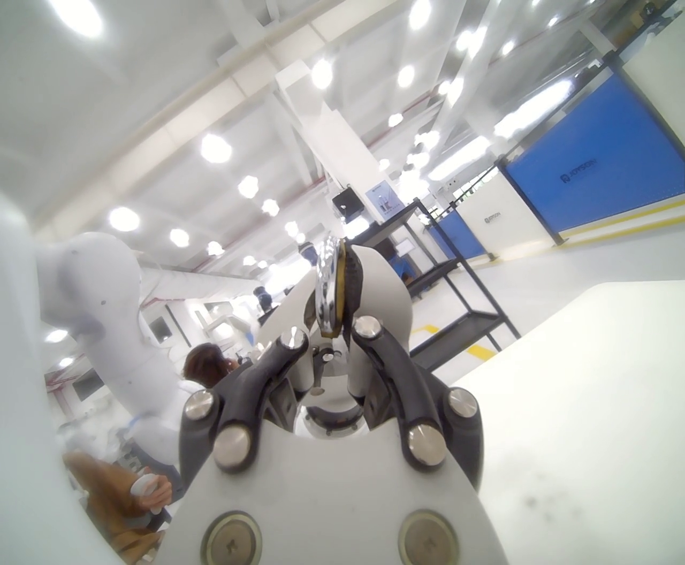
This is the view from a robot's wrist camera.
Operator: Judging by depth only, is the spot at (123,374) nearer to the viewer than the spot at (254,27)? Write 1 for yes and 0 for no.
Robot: 1
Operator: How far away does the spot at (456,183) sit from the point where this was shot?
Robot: around 5.24 metres
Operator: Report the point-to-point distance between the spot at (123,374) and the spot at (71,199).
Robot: around 3.48 metres
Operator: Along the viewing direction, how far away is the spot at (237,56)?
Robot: around 2.50 metres
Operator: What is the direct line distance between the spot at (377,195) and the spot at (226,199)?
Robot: around 2.39 metres
